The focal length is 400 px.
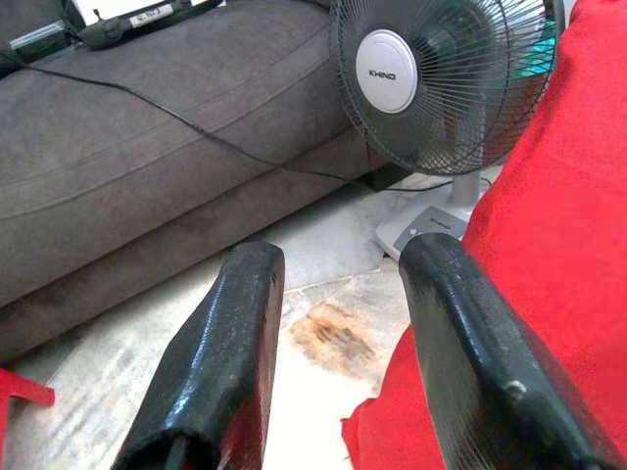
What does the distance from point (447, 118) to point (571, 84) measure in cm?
22.2

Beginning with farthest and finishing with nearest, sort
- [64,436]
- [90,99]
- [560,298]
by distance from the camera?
[64,436], [90,99], [560,298]

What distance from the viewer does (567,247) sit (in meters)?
0.27

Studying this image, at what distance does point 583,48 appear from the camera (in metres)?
0.28

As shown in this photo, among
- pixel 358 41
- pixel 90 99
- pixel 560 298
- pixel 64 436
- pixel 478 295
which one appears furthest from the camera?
pixel 64 436

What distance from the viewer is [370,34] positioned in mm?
499

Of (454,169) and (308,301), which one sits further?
(308,301)

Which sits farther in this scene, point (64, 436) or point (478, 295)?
point (64, 436)

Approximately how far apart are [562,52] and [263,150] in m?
0.49

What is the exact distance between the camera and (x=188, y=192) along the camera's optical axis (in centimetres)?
68.0

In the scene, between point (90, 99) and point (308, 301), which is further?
point (308, 301)

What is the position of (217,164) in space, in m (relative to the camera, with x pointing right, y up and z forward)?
(-0.166, 0.121, 0.675)

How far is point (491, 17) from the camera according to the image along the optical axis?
42.2 centimetres

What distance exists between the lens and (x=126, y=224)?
658 mm

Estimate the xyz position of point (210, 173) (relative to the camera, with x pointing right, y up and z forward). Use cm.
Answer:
(-18.0, 10.5, 67.8)

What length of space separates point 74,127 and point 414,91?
493mm

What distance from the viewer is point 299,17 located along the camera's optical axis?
2.264 feet

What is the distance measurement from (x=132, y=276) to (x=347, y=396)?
44.8 centimetres

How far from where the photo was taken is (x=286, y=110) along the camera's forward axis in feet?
2.23

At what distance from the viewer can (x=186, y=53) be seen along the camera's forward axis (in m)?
0.65

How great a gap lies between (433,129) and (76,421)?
0.76 m

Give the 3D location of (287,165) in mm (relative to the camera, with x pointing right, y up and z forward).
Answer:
(-56, 134, 770)

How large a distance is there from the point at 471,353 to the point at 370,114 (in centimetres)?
55.0
